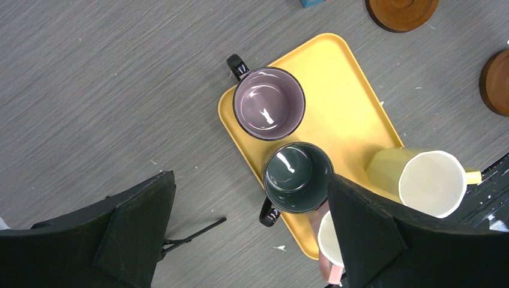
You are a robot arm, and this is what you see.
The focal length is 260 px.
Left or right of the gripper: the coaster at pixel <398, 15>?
Right
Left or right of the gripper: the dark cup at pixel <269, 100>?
Right
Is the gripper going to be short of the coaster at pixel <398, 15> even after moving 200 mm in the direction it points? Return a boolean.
True
